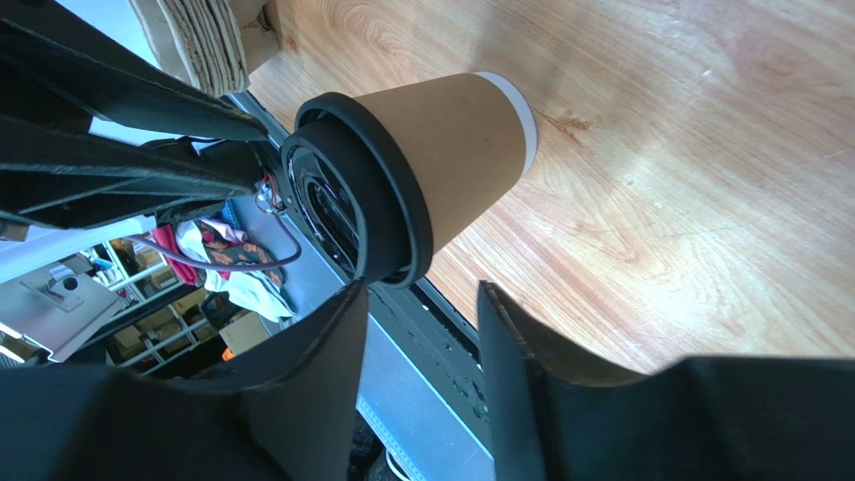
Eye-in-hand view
How far is the fingertip position from the cup at [451, 150] in millimetres? Reply in plain English.

56 millimetres, roughly.

